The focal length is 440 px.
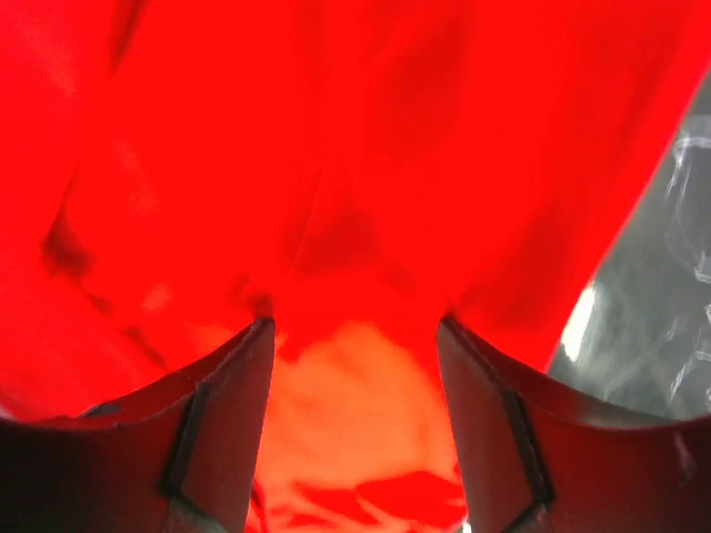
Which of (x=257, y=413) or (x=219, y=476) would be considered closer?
(x=219, y=476)

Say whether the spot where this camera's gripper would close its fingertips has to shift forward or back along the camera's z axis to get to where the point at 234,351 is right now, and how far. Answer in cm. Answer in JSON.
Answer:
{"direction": "back", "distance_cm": 3.9}

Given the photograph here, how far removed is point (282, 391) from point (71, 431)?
14.9 cm

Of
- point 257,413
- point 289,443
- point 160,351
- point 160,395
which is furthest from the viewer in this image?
point 289,443

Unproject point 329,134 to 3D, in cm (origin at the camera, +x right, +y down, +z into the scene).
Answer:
(-0.8, -3.6, 11.3)

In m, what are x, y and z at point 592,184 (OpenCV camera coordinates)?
(0.061, -0.023, 0.113)

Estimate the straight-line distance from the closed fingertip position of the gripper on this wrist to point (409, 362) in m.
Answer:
0.031

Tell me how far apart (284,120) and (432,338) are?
89mm

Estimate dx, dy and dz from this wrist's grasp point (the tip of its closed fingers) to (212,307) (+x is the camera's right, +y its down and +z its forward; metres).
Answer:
(-0.053, -0.006, 0.013)

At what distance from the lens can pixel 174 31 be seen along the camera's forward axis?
0.327 feet

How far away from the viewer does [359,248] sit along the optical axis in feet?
0.434

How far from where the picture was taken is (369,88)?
10.4cm

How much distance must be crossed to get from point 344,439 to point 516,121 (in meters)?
0.165

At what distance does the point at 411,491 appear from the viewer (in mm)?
229

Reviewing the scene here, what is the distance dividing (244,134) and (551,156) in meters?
0.080

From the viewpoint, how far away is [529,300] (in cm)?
14.0

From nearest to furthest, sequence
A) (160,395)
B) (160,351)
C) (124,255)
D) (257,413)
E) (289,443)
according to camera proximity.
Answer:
(160,395)
(257,413)
(124,255)
(160,351)
(289,443)

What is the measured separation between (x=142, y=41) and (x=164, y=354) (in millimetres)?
127

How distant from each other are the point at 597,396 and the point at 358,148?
0.140 meters

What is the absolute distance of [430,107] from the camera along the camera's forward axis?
0.106m

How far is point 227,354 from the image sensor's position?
10.7 cm

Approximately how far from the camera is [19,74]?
0.363 ft

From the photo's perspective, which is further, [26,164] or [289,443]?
[289,443]

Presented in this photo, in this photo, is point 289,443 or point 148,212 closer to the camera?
point 148,212

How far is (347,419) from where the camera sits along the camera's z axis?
0.657ft

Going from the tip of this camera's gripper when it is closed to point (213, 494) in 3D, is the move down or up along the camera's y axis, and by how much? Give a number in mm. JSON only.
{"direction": "down", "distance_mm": 26}

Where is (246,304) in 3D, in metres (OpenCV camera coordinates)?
(-0.041, 0.012, 0.158)
